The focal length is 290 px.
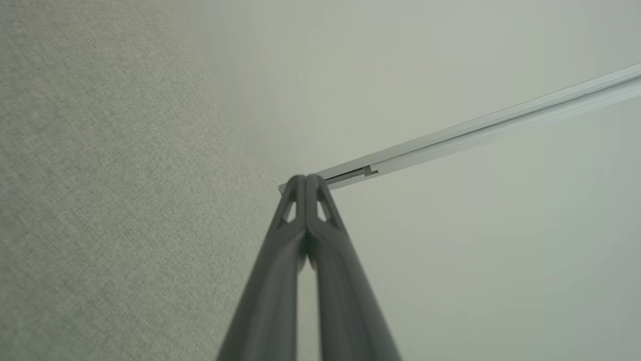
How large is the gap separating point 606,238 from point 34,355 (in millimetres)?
1115

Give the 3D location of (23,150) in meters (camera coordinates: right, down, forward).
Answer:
(-0.159, -0.016, 0.148)

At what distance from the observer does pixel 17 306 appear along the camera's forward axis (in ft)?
0.422

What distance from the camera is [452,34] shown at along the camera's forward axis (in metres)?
0.588

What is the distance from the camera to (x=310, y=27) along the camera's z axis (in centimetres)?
60.2

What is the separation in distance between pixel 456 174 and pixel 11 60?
2.584ft

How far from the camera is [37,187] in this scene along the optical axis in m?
0.149

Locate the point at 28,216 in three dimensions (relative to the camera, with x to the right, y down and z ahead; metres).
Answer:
(-0.149, 0.019, 0.142)

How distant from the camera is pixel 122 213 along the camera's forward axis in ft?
0.631

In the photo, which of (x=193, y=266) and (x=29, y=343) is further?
(x=193, y=266)

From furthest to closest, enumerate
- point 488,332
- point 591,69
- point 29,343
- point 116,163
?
point 488,332, point 591,69, point 116,163, point 29,343

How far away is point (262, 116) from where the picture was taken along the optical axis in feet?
2.325

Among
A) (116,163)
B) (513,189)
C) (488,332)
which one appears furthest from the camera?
(488,332)

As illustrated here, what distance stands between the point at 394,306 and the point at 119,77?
3.268 feet

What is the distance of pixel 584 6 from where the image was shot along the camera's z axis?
54.1cm

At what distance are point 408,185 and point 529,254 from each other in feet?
1.353

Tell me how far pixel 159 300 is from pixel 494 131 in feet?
2.418

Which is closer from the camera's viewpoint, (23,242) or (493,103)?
(23,242)

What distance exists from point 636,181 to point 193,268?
37.35 inches

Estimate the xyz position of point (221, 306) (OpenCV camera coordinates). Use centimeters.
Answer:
(-8.4, 10.7, 25.2)

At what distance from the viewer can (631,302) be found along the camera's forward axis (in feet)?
2.658

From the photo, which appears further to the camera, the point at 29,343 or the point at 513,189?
the point at 513,189

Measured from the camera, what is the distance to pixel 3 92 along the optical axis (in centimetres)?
14.5
